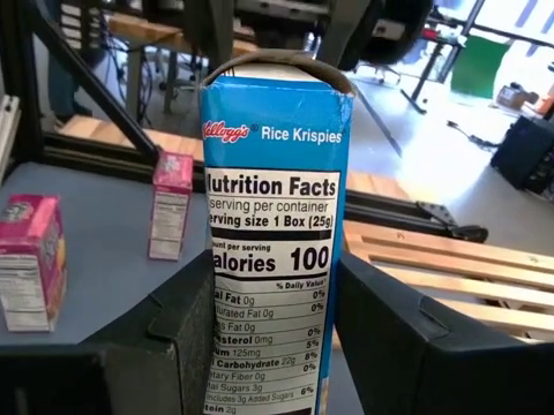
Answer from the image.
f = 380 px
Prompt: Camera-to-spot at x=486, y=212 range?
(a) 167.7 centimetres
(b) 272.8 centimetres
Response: (b) 272.8 centimetres

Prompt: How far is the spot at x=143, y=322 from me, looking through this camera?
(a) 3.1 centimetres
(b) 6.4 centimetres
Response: (b) 6.4 centimetres

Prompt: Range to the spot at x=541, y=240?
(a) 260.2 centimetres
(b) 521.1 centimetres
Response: (a) 260.2 centimetres

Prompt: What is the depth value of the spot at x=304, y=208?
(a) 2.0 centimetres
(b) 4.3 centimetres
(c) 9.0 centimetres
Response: (c) 9.0 centimetres

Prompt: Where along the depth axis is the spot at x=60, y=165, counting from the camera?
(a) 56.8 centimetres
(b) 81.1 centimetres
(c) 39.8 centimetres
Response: (a) 56.8 centimetres

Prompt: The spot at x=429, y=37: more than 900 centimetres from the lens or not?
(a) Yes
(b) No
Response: (b) No

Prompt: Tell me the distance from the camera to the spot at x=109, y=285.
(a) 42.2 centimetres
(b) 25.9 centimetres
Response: (a) 42.2 centimetres

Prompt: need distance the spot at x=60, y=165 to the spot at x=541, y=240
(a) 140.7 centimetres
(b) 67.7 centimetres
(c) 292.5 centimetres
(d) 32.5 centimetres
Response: (c) 292.5 centimetres

